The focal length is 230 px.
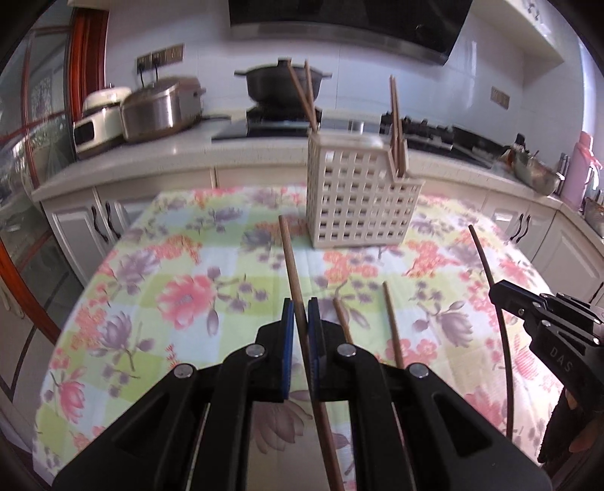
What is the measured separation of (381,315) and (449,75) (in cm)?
121.6

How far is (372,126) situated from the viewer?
72.4cm

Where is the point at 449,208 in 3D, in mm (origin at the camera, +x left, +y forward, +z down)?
(-348, 463, -93)

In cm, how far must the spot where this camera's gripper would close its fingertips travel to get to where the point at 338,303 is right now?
12.6

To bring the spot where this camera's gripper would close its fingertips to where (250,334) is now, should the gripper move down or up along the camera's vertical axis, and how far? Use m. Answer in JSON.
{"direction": "down", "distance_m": 0.049}

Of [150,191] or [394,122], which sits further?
[150,191]

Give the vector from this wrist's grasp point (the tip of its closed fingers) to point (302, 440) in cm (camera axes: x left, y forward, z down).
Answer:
(-0.2, 0.4, 11.3)

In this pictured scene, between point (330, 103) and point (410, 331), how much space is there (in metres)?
0.959

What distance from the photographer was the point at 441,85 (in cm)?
76.3

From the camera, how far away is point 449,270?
0.295 metres

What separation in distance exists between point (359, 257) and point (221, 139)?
393 millimetres

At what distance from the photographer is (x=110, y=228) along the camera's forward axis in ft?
1.684

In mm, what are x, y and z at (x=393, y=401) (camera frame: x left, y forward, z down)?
(-30, 60, 50)

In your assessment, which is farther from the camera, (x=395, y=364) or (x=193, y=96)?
(x=193, y=96)

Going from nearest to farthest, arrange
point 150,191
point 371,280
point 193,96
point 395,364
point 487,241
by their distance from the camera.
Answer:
point 395,364 < point 371,280 < point 487,241 < point 150,191 < point 193,96

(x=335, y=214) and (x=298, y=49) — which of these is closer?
(x=335, y=214)

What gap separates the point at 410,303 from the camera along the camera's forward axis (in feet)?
0.810

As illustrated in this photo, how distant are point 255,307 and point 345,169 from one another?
18.2cm

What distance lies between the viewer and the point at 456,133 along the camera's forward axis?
0.801 meters

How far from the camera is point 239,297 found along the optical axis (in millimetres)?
249

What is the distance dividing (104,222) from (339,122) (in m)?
0.826

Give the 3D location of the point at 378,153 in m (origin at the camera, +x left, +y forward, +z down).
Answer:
(-0.087, 0.238, -0.107)

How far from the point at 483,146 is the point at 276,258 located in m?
1.035

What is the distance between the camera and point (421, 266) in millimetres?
300

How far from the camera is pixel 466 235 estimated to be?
1.233ft

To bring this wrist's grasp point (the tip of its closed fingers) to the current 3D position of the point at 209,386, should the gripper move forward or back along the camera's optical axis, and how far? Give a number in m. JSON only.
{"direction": "back", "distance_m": 0.071}

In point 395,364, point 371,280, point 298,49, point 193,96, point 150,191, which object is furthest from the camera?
point 298,49
